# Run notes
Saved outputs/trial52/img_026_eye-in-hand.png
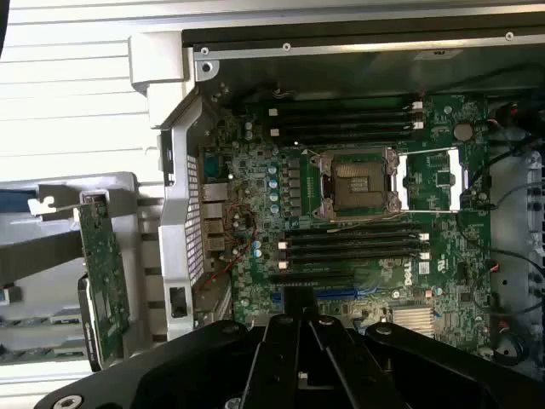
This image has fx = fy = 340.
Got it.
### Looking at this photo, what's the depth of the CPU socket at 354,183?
About 35.4 cm

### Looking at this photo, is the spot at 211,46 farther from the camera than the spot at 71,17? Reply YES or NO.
NO

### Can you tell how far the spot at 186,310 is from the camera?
About 21.1 cm

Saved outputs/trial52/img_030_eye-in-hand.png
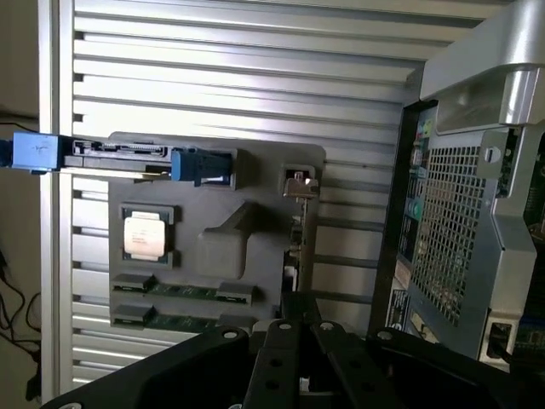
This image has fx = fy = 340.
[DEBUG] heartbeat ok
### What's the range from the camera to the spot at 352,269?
About 34.9 cm

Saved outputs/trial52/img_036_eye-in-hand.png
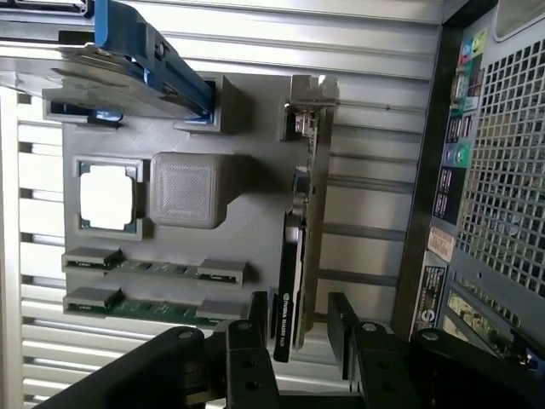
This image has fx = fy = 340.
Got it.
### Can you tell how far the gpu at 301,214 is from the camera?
About 19.9 cm

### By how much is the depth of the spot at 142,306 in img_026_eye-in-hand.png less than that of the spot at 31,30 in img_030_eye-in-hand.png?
80.1 cm

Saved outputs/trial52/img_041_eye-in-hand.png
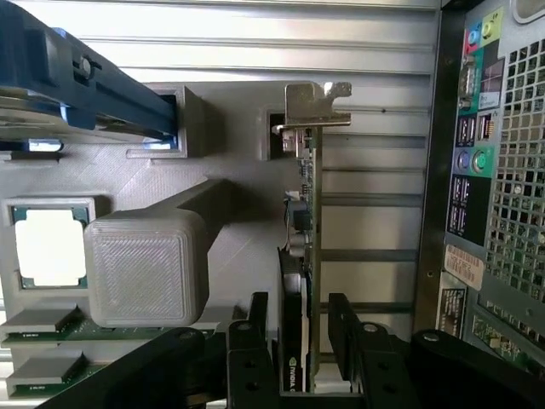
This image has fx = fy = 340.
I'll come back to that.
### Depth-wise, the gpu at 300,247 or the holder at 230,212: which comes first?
The gpu

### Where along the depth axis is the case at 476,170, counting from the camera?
About 18.5 cm

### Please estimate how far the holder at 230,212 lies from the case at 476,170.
About 14.8 cm

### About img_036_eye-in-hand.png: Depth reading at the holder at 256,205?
About 27.0 cm

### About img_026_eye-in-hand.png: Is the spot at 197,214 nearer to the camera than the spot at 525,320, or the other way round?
The spot at 197,214

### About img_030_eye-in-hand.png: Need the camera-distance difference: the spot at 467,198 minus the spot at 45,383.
About -19.3 cm

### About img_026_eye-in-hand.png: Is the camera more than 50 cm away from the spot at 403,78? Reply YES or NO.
NO

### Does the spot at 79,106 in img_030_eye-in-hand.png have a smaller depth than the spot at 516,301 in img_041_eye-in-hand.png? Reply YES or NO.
NO

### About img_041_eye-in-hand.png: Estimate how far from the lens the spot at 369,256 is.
About 23.6 cm

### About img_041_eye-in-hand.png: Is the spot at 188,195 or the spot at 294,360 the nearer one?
The spot at 188,195

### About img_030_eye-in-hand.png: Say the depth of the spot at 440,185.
About 24.6 cm

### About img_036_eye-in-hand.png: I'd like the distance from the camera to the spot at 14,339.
About 31.4 cm

